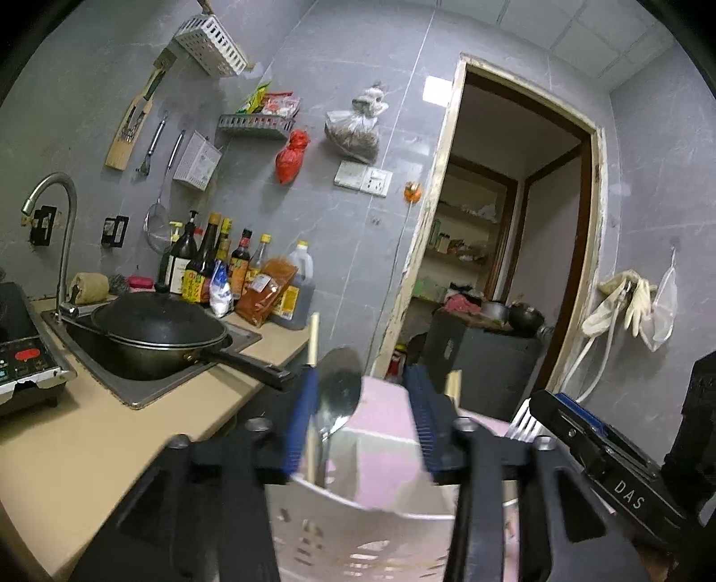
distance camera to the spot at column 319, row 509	4.2in
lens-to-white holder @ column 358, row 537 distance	4.0in
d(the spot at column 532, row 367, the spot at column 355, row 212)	46.7in
